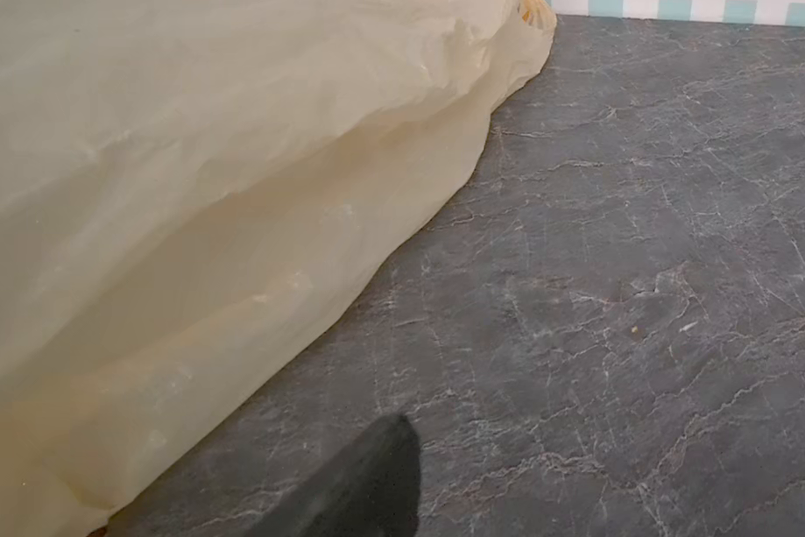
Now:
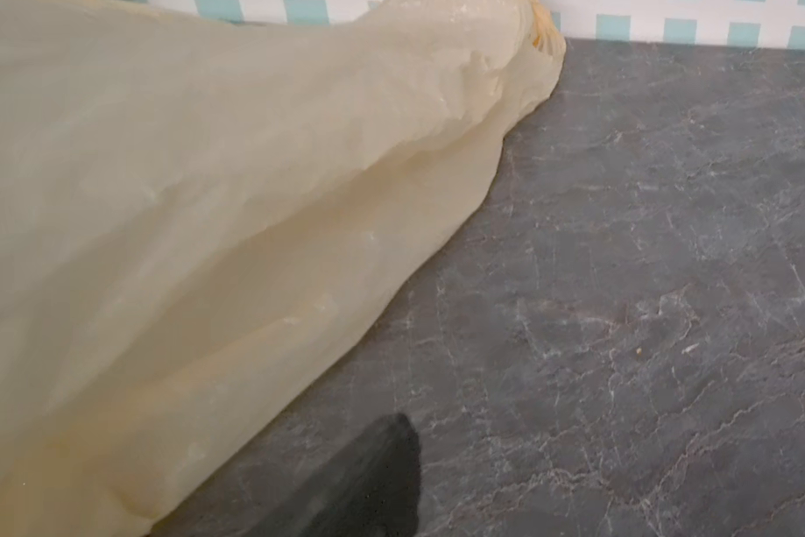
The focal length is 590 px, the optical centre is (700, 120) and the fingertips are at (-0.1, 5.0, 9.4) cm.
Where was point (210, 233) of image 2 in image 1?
[162, 197]
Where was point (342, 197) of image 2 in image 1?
[315, 168]
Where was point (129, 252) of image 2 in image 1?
[68, 216]
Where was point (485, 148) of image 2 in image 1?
[472, 123]
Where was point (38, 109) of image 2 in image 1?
out of view
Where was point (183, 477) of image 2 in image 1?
[144, 465]
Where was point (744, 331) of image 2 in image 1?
[745, 309]
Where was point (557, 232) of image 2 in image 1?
[548, 209]
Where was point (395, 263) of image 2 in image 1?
[375, 239]
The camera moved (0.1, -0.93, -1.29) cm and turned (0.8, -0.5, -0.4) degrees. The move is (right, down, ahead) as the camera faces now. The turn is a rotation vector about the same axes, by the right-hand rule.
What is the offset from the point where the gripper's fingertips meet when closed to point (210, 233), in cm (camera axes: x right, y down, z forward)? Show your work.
In image 1: (162, 197)
Lens distortion: small
Corrected for the turn = (162, 197) rotated by (-0.8, 0.5, 0.4) degrees = (170, 201)
Parallax in x = 170 - 210 = -40 px
Pixels from centre = 170 - 700 = -530 px
Depth = (focal length * move right - pixels from centre * move ahead) / parallax = (590 * 0.1 - (-530) * (-1.29)) / (-40) = (59 - 683.7) / (-40) = -624.7 / (-40) = 15.6 cm
Right of the camera ~ -13.0 cm
Down from the camera ~ 2.8 cm
From the fingertips = (right, down, depth) - fingertips = (-13.0, 2.8, 15.6) - (-0.1, 5.0, 9.4) = (-12.9, -2.2, 6.2) cm
Would the fingertips close on that exact spot? no
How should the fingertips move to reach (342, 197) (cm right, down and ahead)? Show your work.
In image 1: (315, 168)
Lens distortion: small, but non-square pixels can throw off triangulation
Estimated depth ~ 21.8 cm
Right of the camera ~ -13.3 cm
Down from the camera ~ 2.7 cm
From the fingertips = (right, down, depth) - fingertips = (-13.3, 2.7, 21.8) - (-0.1, 5.0, 9.4) = (-13.2, -2.3, 12.4) cm
Would the fingertips close on that exact spot? no
